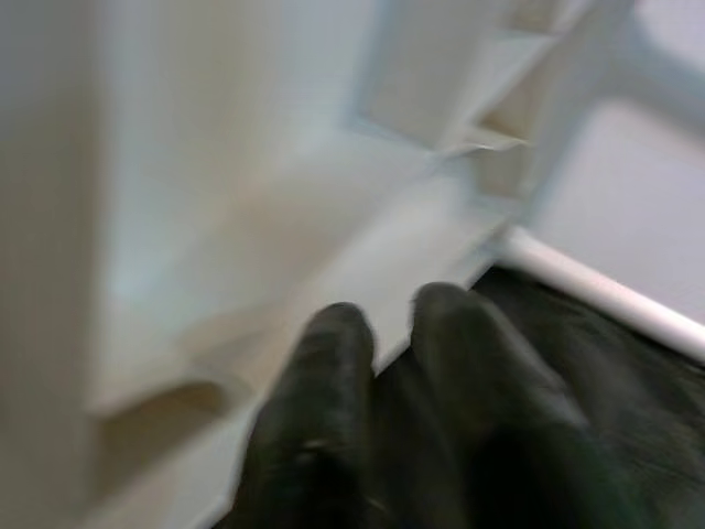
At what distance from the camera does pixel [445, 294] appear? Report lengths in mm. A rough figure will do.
88 mm.

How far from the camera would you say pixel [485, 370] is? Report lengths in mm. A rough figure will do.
66 mm.

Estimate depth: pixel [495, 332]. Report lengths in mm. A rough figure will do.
73 mm.

